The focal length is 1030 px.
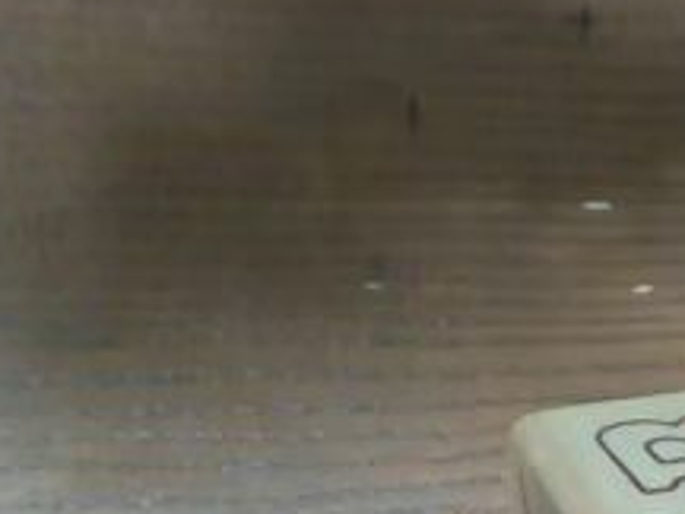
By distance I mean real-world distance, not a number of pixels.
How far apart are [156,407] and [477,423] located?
2.14 inches

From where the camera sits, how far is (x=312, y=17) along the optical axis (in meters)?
0.182

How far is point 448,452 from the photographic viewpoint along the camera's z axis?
0.180 m

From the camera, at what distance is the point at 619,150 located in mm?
188

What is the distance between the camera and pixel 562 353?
0.603ft

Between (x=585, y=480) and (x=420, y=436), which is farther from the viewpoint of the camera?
(x=420, y=436)

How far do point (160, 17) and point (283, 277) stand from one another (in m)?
0.049

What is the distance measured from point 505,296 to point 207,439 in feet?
0.186

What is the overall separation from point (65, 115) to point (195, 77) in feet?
0.072

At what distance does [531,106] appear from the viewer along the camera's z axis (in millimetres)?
186

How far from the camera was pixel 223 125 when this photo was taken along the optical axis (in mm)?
179

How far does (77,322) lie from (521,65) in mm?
89

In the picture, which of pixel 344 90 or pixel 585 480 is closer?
pixel 585 480

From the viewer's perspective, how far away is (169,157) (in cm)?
17.7

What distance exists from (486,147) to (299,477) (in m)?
0.066

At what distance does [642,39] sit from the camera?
0.190 metres

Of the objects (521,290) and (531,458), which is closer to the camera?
(531,458)

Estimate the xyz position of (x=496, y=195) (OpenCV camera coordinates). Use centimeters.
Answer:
(2.8, -1.1, 18.4)

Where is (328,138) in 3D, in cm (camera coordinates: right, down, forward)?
(-0.2, -2.1, 18.1)

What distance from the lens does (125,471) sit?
0.173m

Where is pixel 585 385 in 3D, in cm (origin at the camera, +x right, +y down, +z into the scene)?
(4.4, 2.3, 18.4)
